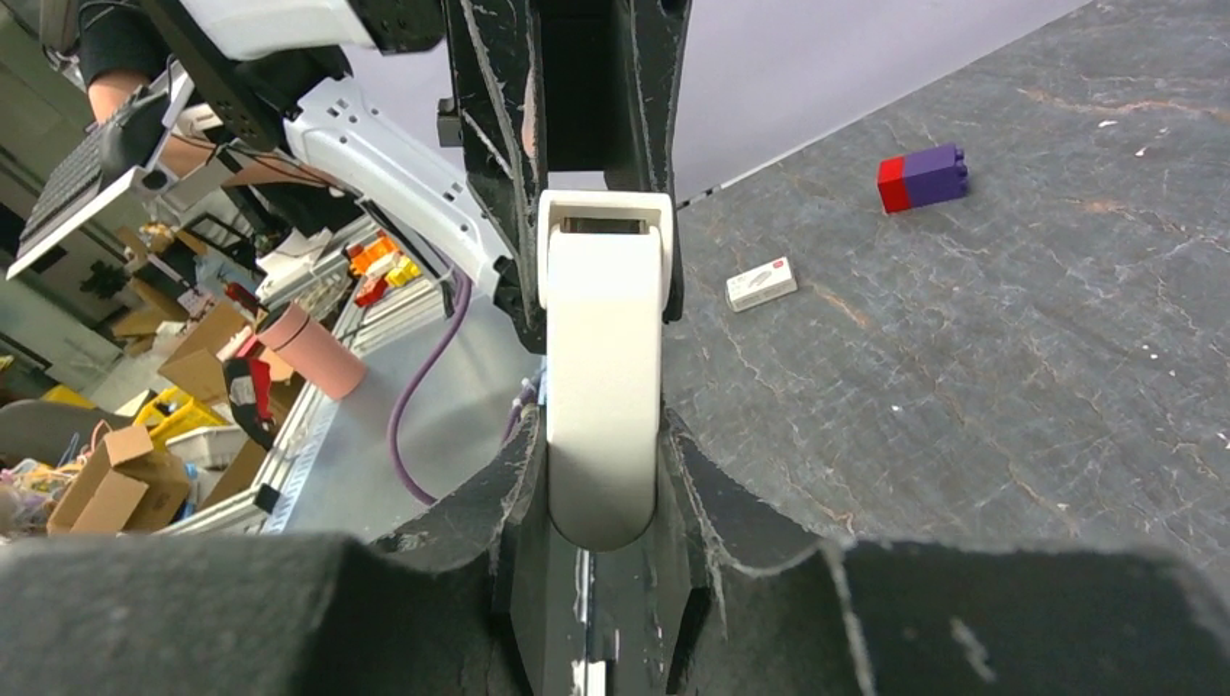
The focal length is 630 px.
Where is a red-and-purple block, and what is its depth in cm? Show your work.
Position in the image: (924, 177)
Endpoints: (916, 152), (928, 203)
Span in pixels = sqrt((928 - 916)^2 + (203 - 152)^2) = 52 px
Actual span ≈ 4.2 cm
Depth = focal length * actual span / span in pixels = 630 * 4.2 / 52 = 50.9 cm
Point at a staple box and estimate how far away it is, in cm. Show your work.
Position in the image: (757, 286)
Endpoints: (727, 297), (791, 273)
Span in pixels = sqrt((791 - 727)^2 + (297 - 273)^2) = 68 px
Actual span ≈ 5.5 cm
Depth = focal length * actual span / span in pixels = 630 * 5.5 / 68 = 51.0 cm
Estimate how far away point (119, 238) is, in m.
3.89
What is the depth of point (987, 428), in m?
0.35
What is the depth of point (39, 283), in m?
3.74
